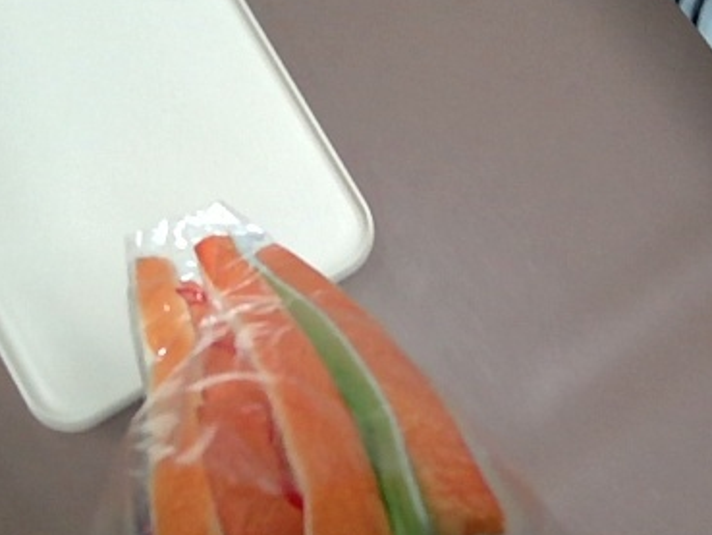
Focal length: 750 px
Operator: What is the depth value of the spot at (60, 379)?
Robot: about 51.0 cm
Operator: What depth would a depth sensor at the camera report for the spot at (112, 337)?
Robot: about 51.4 cm
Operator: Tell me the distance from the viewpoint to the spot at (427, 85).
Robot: about 53.8 cm
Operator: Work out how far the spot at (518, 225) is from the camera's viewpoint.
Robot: about 52.3 cm
